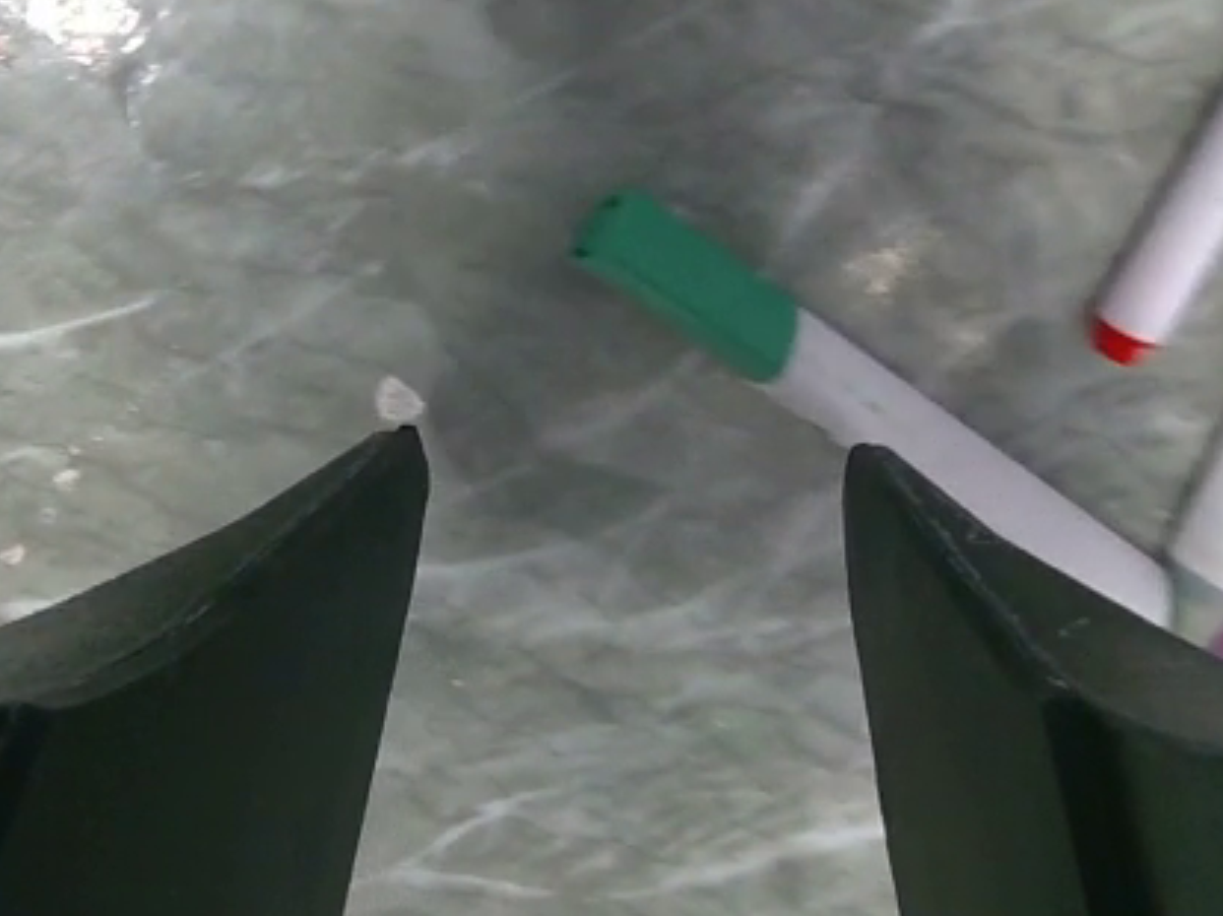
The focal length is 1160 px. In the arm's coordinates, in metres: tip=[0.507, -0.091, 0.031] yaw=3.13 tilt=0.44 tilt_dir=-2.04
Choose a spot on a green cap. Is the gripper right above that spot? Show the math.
Green cap: pixel (639, 246)
Where the gripper would land: (615, 401)
Offset right in the picture ≈ 0.003 m
Offset up in the picture ≈ 0.026 m
Picture right, in the arm's axes = (cos(yaw), sin(yaw)) = (cos(3.13), sin(3.13)) = (-1.000, 0.012)
Picture up, in the arm's axes = (-sin(yaw), cos(yaw)) = (-0.012, -1.000)
Move = offset right * picture right + offset up * picture up = 0.003 * (-1.000, 0.012) + 0.026 * (-0.012, -1.000) = (-0.003, -0.026) m
New position = tip + move = (0.507, -0.091) + (-0.003, -0.026) = (0.504, -0.117) m
Length of the move = sqrt((-0.003)^2 + (-0.026)^2) = 0.026 m
Lined up (within 0.02 m)? 0.026 >= 0.02, so no
